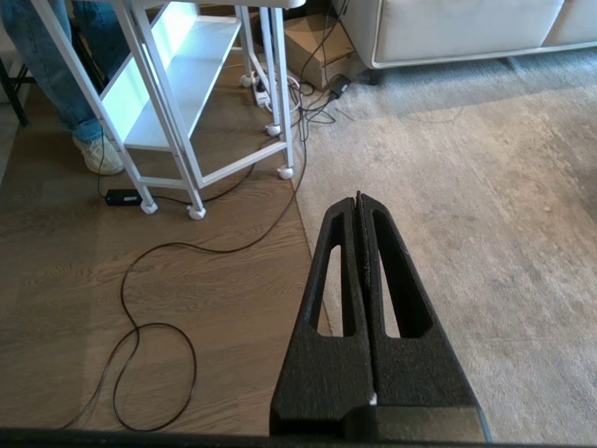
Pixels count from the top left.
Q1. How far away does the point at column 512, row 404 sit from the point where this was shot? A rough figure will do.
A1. 38 in

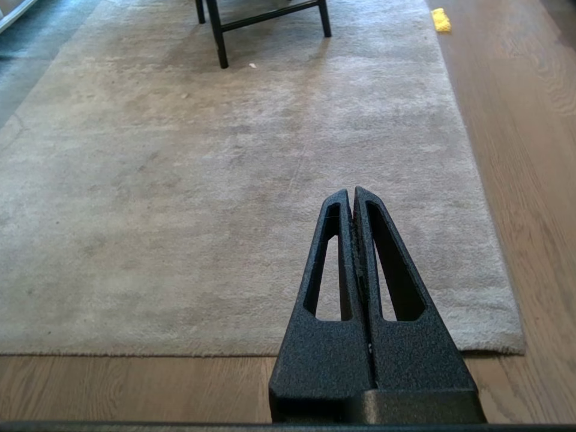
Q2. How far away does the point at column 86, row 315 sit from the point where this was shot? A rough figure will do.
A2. 34 in

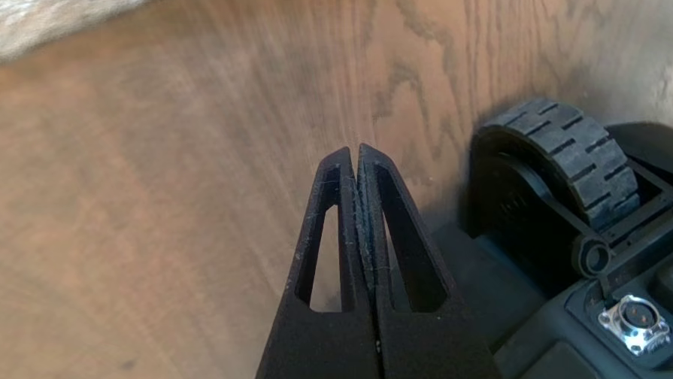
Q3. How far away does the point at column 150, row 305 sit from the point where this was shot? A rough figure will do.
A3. 15 in

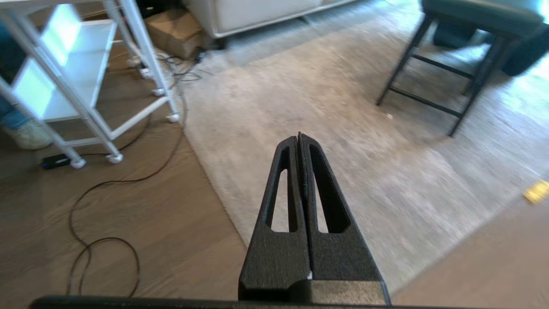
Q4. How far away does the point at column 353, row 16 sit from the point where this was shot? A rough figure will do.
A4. 80 in

